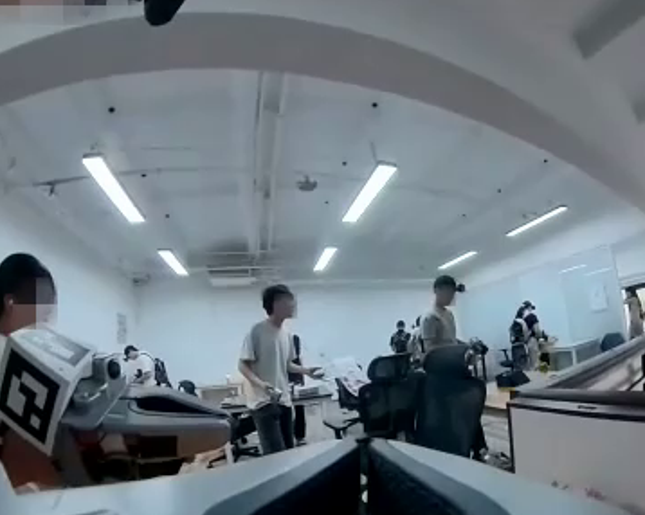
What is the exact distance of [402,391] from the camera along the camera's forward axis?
1506mm

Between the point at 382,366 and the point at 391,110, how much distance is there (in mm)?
2756

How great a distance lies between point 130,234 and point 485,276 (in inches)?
287.31

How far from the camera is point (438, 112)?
292.1cm

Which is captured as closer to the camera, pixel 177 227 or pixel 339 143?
pixel 339 143

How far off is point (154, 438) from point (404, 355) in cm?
160.8

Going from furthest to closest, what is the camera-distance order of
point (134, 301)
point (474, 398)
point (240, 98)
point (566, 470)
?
point (134, 301), point (240, 98), point (474, 398), point (566, 470)

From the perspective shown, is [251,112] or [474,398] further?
[251,112]

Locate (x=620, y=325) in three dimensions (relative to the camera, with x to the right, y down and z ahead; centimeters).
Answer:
(498.0, 87.6, 284.7)

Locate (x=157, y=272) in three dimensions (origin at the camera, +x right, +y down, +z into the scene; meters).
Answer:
(-3.710, 0.225, 5.867)

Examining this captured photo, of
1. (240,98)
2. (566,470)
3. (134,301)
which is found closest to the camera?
(566,470)

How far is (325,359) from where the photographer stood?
5730 millimetres

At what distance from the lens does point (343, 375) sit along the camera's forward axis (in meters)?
3.80

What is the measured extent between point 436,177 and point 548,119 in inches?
125.29

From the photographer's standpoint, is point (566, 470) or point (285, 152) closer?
point (566, 470)

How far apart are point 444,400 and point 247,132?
311.8cm

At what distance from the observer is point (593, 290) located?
337.2cm

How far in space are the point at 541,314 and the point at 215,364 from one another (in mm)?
6976

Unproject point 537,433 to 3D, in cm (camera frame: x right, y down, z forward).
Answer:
(57.3, 45.5, 48.6)

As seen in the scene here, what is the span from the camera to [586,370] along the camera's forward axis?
27.05 inches

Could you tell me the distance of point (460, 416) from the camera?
1.03 m

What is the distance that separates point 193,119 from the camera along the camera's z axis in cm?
268.2

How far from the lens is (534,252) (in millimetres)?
4602
